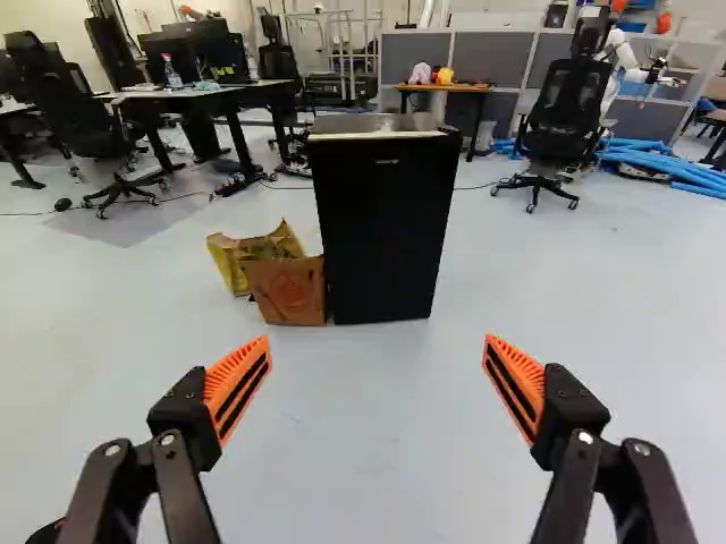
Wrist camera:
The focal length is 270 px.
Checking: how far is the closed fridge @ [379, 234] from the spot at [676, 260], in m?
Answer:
1.93
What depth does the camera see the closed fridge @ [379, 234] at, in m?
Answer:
0.95
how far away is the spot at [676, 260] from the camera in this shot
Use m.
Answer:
1.59
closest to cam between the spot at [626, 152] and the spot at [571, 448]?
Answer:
spot at [571, 448]
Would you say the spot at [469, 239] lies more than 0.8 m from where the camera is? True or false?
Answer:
true
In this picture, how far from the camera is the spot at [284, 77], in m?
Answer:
2.51
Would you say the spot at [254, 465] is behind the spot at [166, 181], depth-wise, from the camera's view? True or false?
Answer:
false
